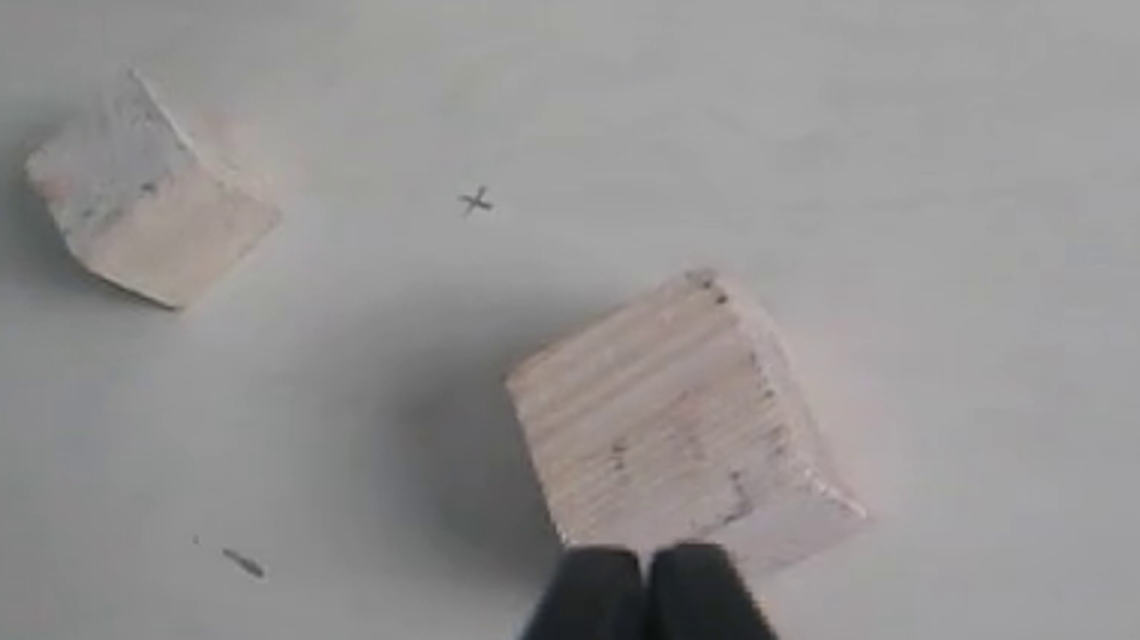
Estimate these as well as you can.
1. Do you know how wide the small cube located at [154, 205] is?
A) 2 centimetres
B) 5 centimetres
C) 3 centimetres
B
2. Compute the depth of the small cube located at [154, 205] in camera coordinates.
A) 74 centimetres
B) 296 centimetres
C) 148 centimetres
D) 37 centimetres
D
